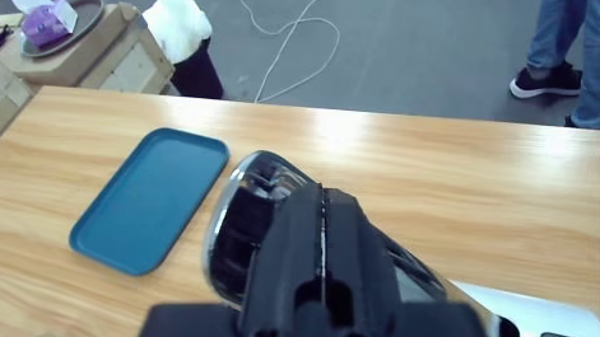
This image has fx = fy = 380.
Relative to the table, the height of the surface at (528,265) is 0 centimeters.
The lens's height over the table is 42 centimeters.
